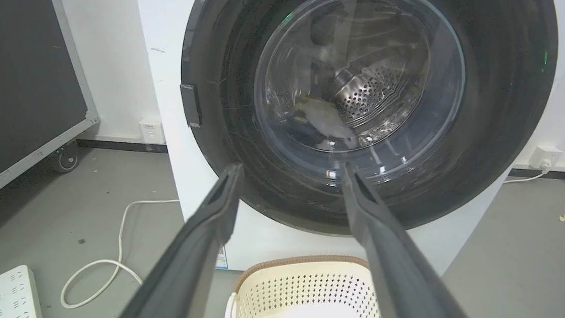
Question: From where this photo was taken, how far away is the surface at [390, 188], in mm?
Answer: The surface at [390, 188] sits about 412 millimetres away.

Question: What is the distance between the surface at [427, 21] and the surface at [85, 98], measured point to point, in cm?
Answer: Straight line: 121.0 centimetres.

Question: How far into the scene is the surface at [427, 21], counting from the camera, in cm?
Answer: It's about 31.6 centimetres away.

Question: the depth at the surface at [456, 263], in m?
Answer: Its depth is about 0.675 metres.

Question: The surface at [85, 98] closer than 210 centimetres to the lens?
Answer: yep

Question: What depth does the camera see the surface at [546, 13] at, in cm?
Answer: Close to 24.3 centimetres.

